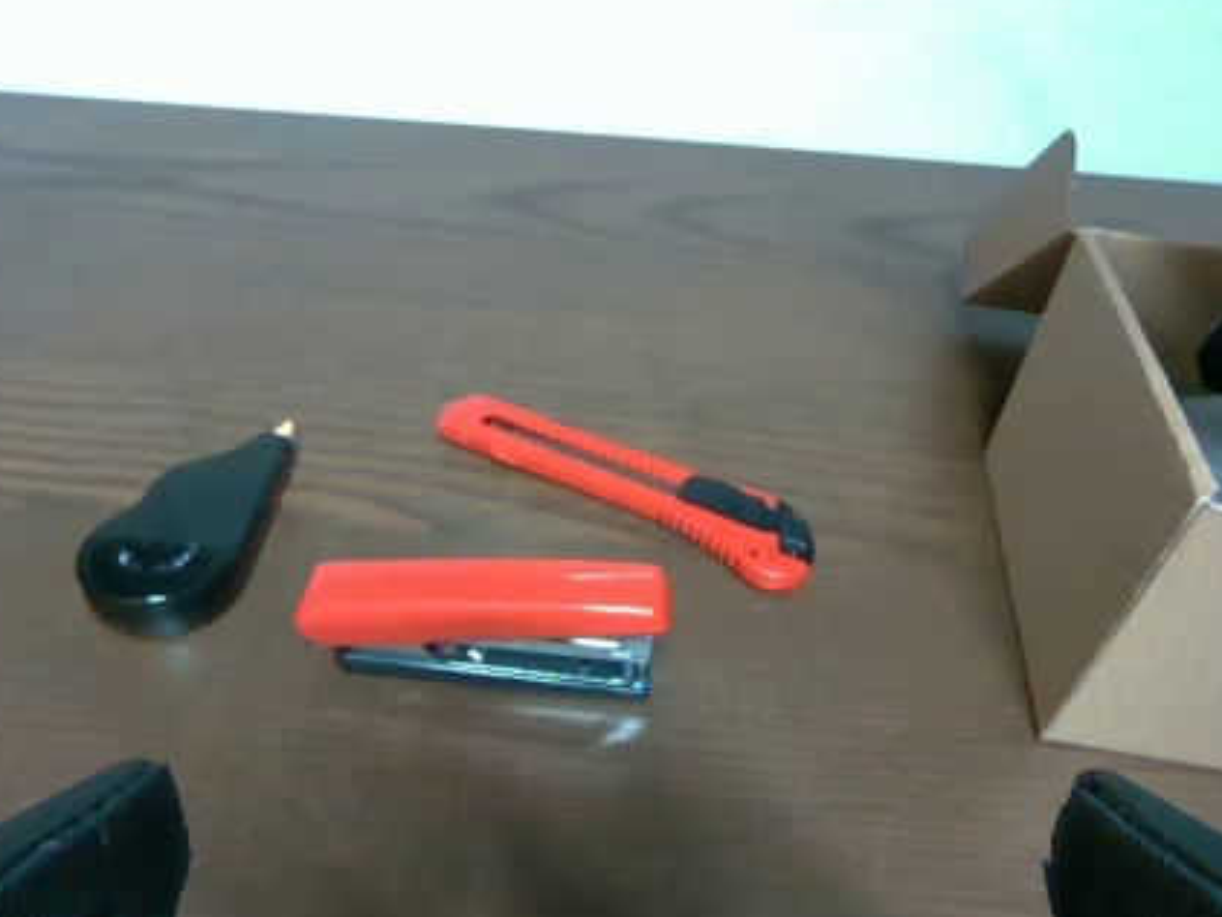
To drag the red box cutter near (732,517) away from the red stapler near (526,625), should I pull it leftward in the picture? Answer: No.
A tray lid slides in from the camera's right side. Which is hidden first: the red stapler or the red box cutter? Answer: The red box cutter.
